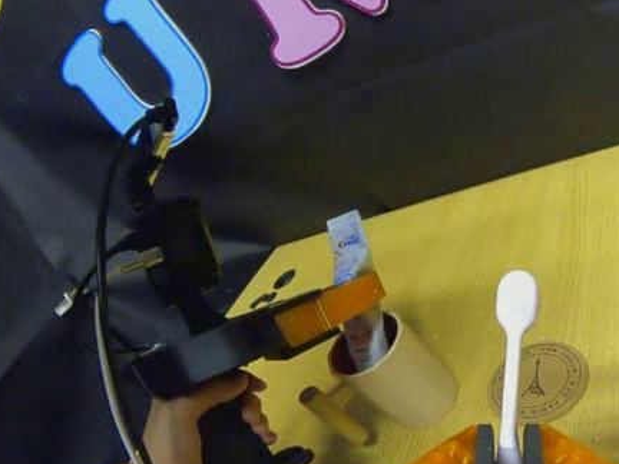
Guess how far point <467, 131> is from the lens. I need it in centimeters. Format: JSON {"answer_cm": 57.7}
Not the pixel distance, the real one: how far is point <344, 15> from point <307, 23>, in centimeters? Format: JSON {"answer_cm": 5.0}
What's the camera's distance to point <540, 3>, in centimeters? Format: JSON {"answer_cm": 40.7}
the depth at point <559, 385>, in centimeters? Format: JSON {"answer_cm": 30.1}
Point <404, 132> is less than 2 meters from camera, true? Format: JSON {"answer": true}
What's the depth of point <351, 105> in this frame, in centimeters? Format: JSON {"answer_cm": 60.5}
